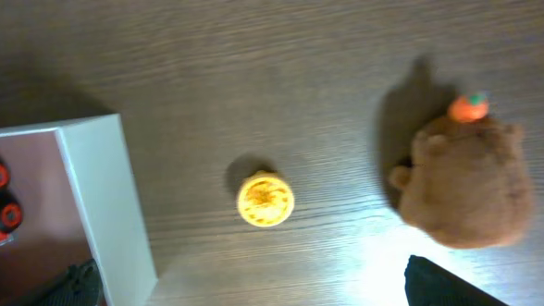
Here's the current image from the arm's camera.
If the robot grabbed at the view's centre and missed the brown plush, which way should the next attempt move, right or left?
right
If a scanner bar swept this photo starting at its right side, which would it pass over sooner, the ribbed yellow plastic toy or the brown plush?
the brown plush
